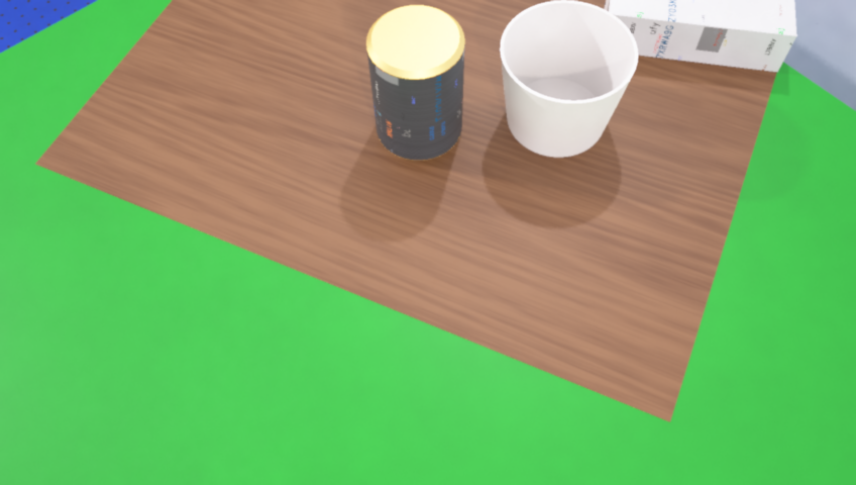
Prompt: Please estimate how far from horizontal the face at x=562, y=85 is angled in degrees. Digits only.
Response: 1

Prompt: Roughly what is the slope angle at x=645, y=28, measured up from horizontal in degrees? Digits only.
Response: 90

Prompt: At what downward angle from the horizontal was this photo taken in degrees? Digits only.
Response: 60

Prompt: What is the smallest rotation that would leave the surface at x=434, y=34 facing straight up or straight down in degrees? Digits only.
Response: 0

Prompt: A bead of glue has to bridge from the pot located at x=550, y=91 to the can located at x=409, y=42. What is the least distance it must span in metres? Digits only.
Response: 0.029

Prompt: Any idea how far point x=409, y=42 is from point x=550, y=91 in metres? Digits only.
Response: 0.165

